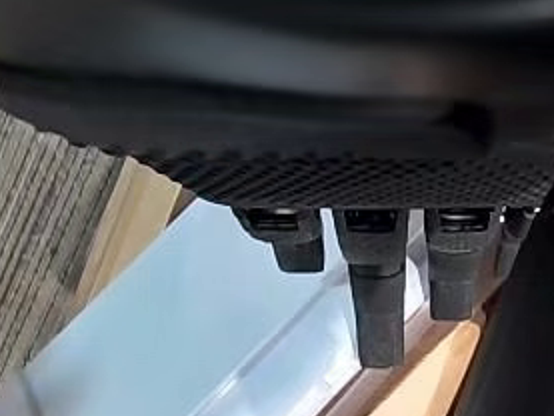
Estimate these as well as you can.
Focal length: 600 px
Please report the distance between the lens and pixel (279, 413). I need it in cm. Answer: Around 20.3 centimetres.
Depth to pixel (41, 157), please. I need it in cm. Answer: Somewhere near 60.7 centimetres.
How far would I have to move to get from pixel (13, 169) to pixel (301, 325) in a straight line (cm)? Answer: The distance is about 46.0 centimetres.
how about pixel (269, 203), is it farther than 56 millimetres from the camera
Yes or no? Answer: yes
